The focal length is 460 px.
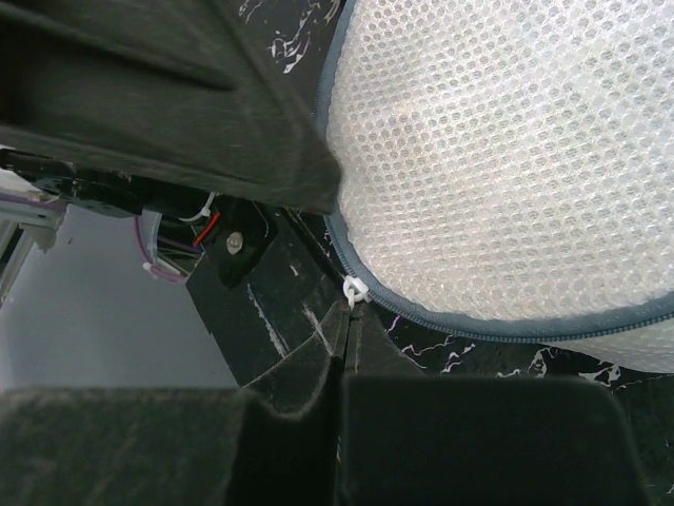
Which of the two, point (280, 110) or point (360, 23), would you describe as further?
point (360, 23)

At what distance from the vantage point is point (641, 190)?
0.098 m

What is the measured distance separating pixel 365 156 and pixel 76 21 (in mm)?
85

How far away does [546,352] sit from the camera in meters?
0.223

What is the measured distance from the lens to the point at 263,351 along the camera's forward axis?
0.354m

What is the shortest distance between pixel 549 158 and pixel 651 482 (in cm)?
16.4

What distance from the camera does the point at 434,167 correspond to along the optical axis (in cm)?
13.7

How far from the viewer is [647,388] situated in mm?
192

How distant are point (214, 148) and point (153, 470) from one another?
0.084 m

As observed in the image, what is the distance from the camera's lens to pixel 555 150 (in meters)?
0.116

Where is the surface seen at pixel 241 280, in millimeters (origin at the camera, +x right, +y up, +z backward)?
(-78, -23, -388)

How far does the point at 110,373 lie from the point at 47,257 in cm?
26.4

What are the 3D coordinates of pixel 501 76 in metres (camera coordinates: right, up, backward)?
(0.051, 0.054, -0.136)

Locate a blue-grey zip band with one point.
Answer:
(560, 327)

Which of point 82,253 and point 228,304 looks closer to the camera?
point 228,304

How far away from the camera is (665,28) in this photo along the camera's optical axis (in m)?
0.108

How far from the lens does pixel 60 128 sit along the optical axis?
0.321ft

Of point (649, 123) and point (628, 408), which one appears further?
point (628, 408)
